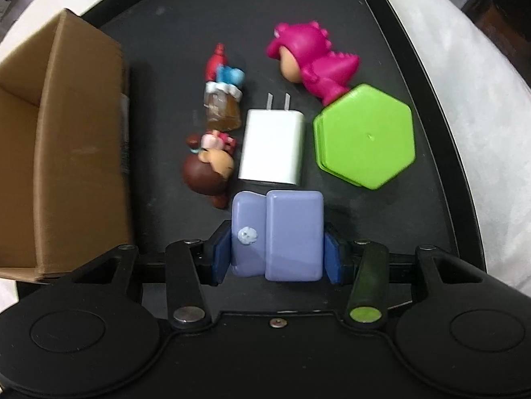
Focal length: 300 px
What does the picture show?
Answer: A black gripper holds a lavender case above a dark tray with small figurines, a white charger and a green hexagonal object.
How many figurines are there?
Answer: Three figurines.
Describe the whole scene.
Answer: A black gripper at the bottom is closed around a lavender plastic case. Beyond it, a dark tray holds three small figurines, a white plug and a green hexagonal item, with an open cardboard box on the left. White fabric is visible on the right.
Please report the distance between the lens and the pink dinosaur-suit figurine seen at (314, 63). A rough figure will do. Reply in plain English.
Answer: Around 17 cm.
